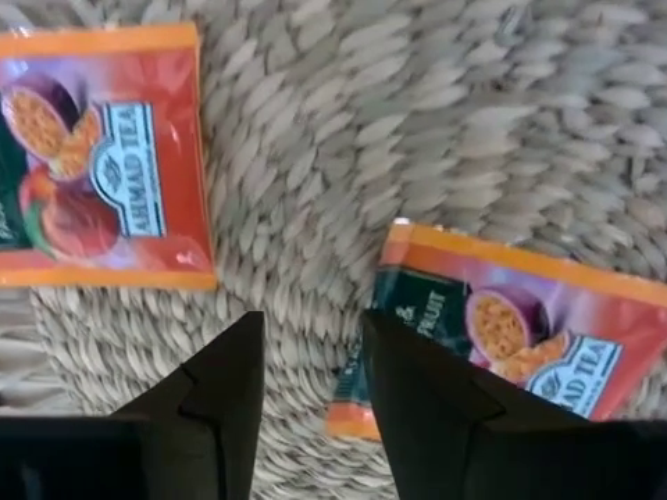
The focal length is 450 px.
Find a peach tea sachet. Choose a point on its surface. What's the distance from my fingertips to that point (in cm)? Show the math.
Where the fingertips would meet: pixel (317, 333), depth ≈ 11.0 cm
Peach tea sachet: pixel (567, 325), depth ≈ 11.8 cm
Forward = object depth - fingertip depth = 11.8 - 11.0 = 0.8 cm
Right of the fingertips ≈ 6.7 cm
Down from the fingertips ≈ 0.0 cm
Total distance = √(forward² + right² + down²) = √(0.8² + 6.7² + 0.0²) = 6.7 cm
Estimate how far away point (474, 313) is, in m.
0.12
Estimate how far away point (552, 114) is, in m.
0.10
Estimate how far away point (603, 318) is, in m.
0.12
